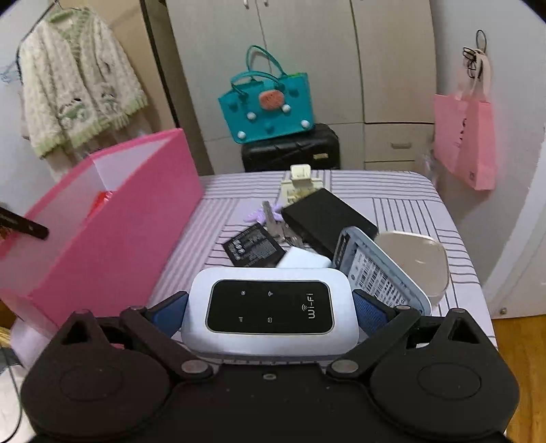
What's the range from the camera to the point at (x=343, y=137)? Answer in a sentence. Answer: The point at (x=343, y=137) is at a depth of 1007 mm.
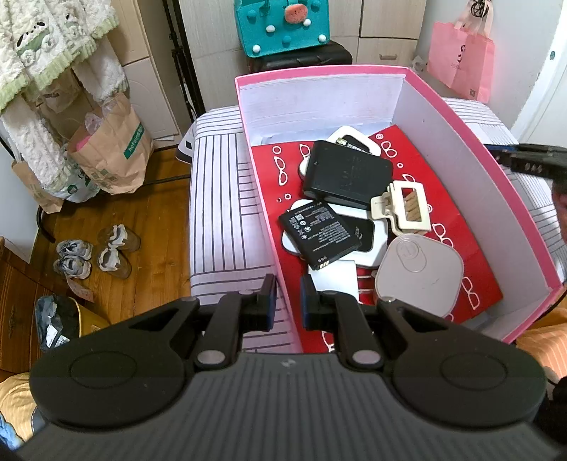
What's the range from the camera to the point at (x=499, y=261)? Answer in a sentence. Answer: The point at (x=499, y=261) is at a depth of 186 mm.
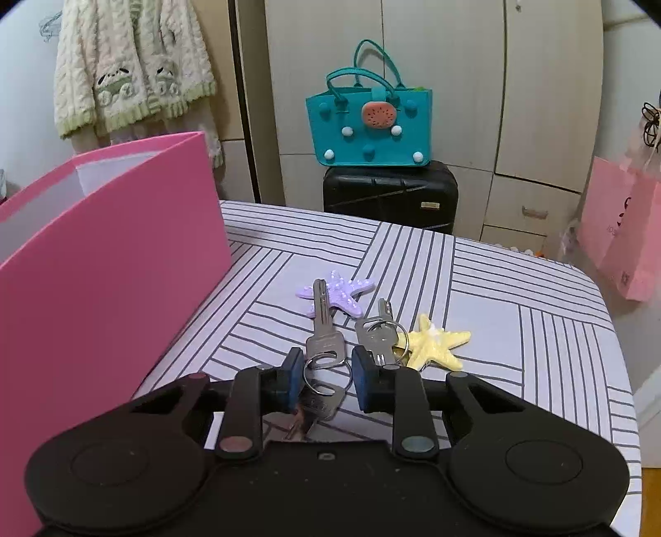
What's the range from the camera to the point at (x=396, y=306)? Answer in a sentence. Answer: The point at (x=396, y=306) is at a depth of 202 mm.
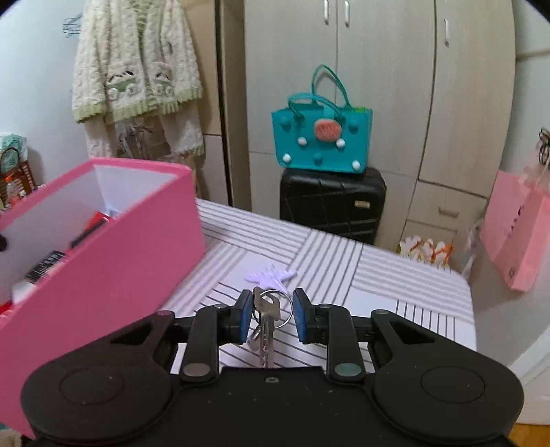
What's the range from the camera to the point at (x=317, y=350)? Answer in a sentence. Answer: The point at (x=317, y=350) is at a depth of 203 mm.
